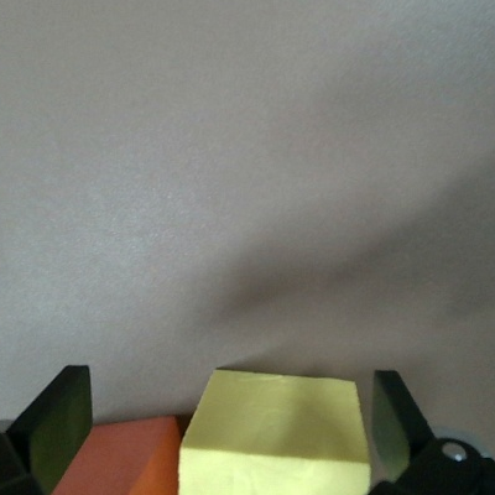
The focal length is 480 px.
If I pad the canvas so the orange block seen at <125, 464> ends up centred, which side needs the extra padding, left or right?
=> Left.
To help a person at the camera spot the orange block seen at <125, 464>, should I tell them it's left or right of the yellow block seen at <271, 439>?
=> Left.
